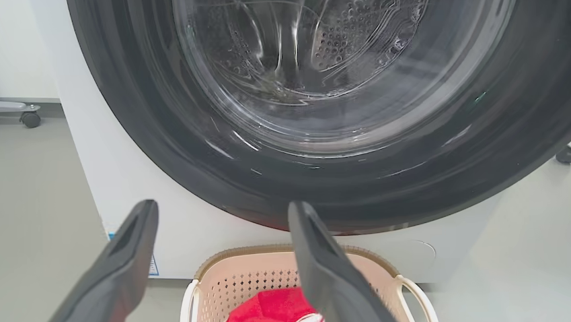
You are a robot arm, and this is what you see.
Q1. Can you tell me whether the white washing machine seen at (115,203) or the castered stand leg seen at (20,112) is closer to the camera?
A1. Closer: the white washing machine

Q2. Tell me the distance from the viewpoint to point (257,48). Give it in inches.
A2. The depth is 15.0 in.

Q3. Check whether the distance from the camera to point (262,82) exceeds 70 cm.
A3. no

